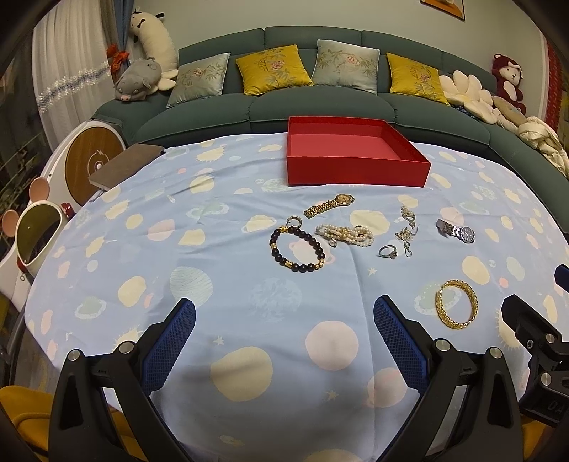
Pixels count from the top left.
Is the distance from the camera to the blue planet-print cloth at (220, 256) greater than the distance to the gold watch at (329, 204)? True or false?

False.

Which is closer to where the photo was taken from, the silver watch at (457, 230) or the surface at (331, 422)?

The surface at (331, 422).

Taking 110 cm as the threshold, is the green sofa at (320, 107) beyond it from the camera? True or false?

False.

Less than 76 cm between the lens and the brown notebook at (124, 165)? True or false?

True.

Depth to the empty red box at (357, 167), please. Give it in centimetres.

30.5 cm.

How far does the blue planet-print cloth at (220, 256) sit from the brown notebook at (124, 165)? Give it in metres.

0.467 m.

